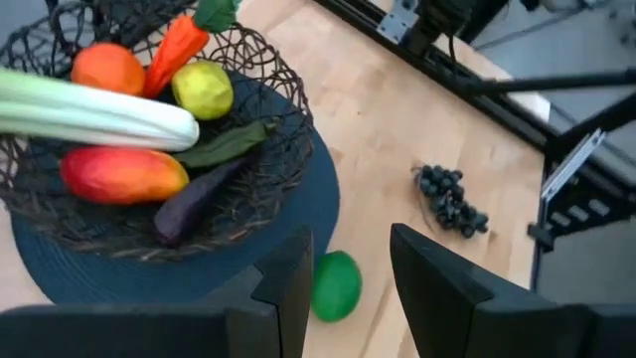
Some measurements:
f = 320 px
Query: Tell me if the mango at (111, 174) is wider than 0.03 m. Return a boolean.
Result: True
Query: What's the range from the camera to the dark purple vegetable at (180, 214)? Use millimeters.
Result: About 328 mm.
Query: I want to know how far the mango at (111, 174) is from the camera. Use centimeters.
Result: It's roughly 31.7 cm from the lens.
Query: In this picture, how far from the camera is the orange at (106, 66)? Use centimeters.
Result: Roughly 33.7 cm from the viewpoint.
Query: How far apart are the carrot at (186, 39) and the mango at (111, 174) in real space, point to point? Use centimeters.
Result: Roughly 17.9 cm in a straight line.
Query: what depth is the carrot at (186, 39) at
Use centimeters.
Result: The depth is 37.9 cm.
